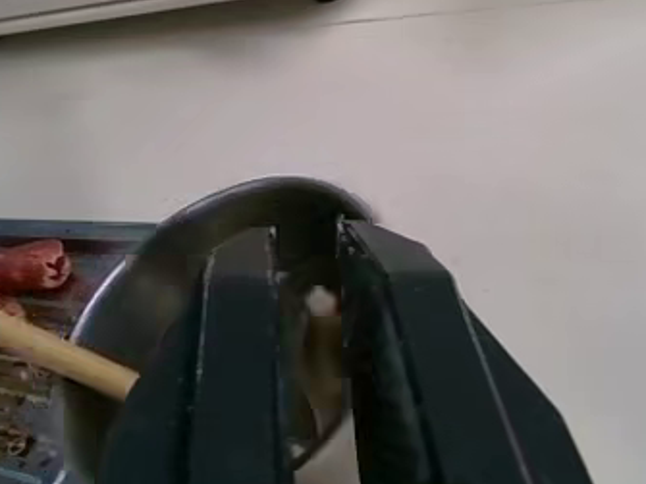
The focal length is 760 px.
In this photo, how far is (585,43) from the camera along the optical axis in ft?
1.016

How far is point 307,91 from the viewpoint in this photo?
361 mm

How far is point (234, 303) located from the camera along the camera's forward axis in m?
0.074

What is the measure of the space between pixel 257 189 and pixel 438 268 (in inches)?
4.17

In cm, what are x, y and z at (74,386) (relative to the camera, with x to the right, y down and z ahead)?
(-5.1, 2.9, 15.4)

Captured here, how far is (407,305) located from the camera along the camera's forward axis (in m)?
0.075

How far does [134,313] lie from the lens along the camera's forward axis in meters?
0.174

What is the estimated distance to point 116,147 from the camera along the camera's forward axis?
38.8 cm

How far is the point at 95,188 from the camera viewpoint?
0.365m

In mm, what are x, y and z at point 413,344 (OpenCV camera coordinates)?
(8, 9, 70)

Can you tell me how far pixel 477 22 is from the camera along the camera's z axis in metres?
0.348

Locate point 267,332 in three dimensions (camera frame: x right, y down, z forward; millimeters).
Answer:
(-5, 8, 70)

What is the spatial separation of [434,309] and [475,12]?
0.307 metres

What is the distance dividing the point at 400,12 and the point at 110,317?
25.9 centimetres

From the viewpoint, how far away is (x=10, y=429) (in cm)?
25.2
